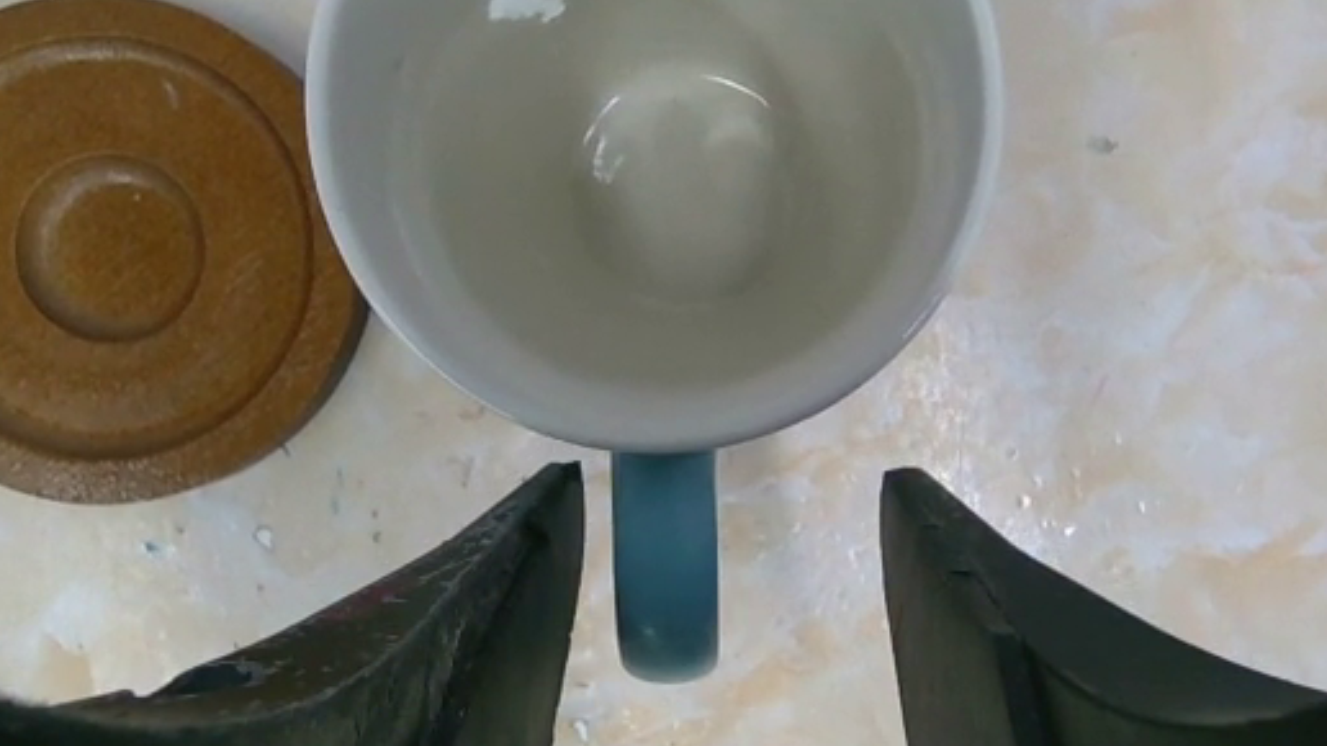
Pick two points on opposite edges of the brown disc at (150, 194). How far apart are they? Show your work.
Real size ~ 10.5 cm
Edge pixels: (150, 1), (150, 495)
Size in the image = 495 - 1 = 494 px
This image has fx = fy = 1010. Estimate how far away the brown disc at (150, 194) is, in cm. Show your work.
Distance = focal length * real size / size in the image = 1010 * 10.5 / 494 = 21.5 cm
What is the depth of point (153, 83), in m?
0.213
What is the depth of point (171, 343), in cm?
21.6
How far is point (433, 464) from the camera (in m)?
0.227
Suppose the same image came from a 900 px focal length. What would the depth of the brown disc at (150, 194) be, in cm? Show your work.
Distance = focal length * real size / size in the image = 900 * 10.5 / 494 = 19.1 cm
